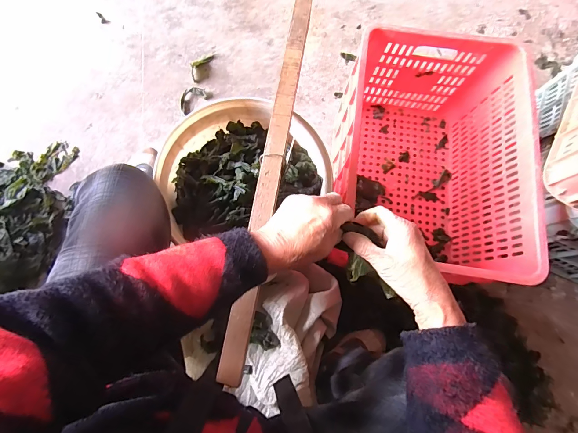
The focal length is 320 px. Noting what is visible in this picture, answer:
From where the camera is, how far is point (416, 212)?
0.876 meters

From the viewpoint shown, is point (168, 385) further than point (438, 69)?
No

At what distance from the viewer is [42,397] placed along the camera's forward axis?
199 mm

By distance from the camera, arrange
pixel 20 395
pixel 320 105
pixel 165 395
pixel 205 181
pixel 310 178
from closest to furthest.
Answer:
pixel 20 395
pixel 165 395
pixel 205 181
pixel 310 178
pixel 320 105

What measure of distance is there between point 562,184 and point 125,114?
3.365 ft

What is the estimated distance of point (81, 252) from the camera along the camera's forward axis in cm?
36.5

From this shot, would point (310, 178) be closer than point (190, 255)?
No

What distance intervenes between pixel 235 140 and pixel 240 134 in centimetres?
2.4

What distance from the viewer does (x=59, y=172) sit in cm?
83.8

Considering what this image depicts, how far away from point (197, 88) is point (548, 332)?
1118 millimetres

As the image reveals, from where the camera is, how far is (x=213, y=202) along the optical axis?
548mm

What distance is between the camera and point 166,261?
30.6 cm

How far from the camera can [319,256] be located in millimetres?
367

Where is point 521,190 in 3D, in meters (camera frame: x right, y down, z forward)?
(0.446, -0.053, 0.656)

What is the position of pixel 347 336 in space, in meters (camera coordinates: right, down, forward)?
(0.131, 0.277, 0.772)

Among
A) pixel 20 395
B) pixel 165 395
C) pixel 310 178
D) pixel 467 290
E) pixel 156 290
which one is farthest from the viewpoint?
pixel 467 290

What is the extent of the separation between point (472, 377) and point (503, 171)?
1.759 ft

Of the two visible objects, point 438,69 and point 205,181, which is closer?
point 205,181

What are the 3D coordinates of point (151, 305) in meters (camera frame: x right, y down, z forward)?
(-0.122, 0.078, 0.280)

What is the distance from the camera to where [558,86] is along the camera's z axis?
87.7 centimetres

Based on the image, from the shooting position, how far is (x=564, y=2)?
3.603ft

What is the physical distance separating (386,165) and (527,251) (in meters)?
0.385

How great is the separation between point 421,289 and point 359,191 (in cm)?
52.7
